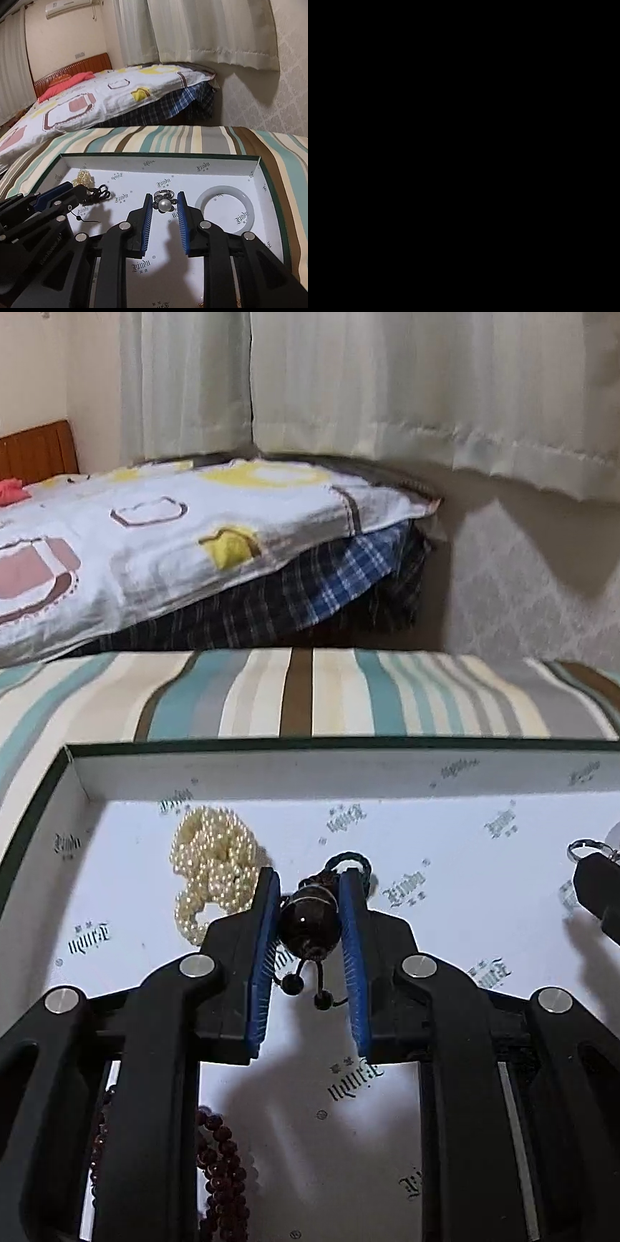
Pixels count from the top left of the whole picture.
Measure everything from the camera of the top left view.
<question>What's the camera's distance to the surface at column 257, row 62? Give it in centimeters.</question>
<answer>It's about 38.3 centimeters away.</answer>
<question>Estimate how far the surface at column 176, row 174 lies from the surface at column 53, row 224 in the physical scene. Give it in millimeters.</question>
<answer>Looks like 159 millimeters.</answer>
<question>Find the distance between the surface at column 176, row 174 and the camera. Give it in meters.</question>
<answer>The surface at column 176, row 174 sits about 0.194 meters away.</answer>
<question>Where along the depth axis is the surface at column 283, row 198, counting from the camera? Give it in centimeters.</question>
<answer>Depth: 12.2 centimeters.</answer>
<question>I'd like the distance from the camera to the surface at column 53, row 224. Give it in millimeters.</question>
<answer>About 67 millimeters from the camera.</answer>
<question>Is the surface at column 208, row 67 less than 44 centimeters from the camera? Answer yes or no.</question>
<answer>No.</answer>
